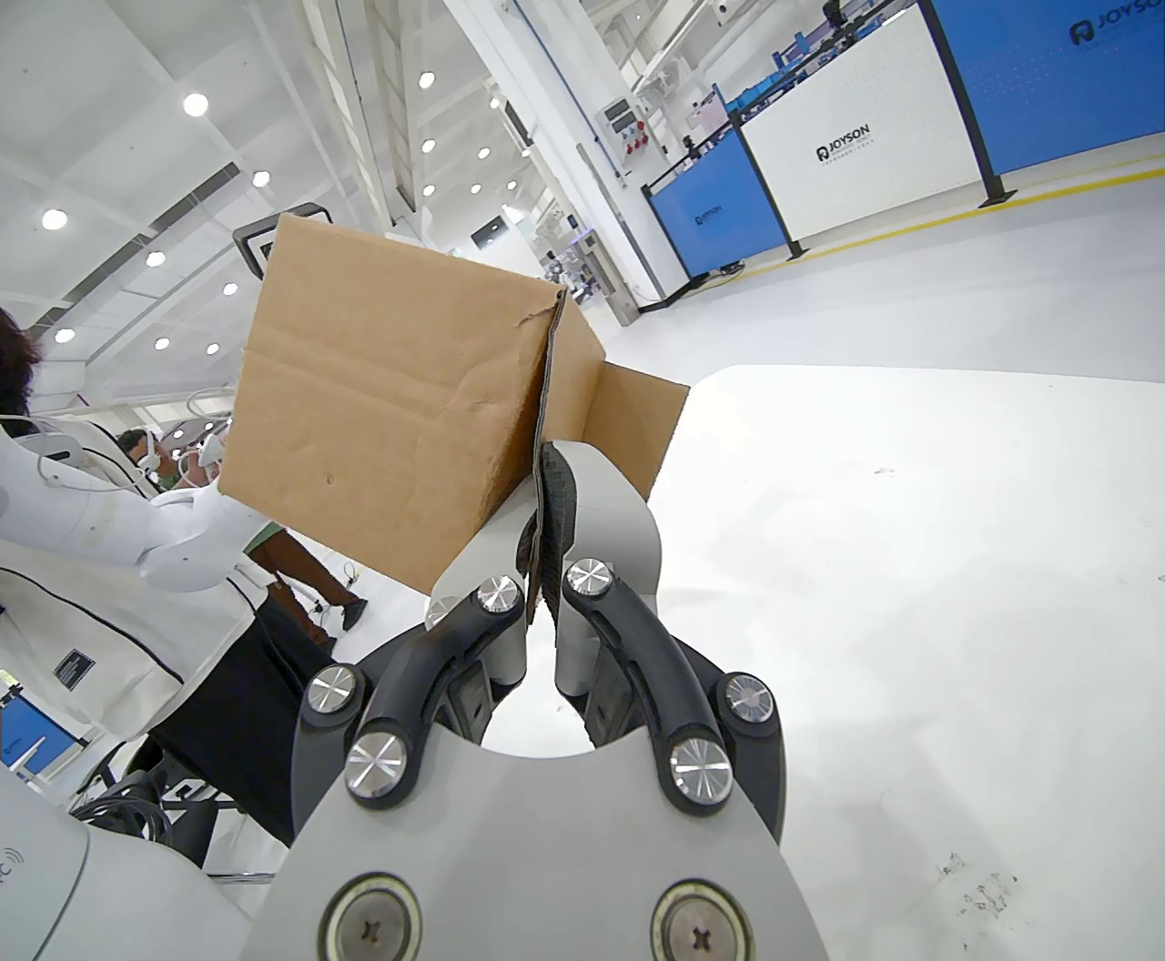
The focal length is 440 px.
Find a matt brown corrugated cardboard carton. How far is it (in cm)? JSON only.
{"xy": [384, 401], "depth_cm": 11.6}
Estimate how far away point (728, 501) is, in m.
0.415
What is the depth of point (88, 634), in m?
0.623
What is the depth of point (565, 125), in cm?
347.4
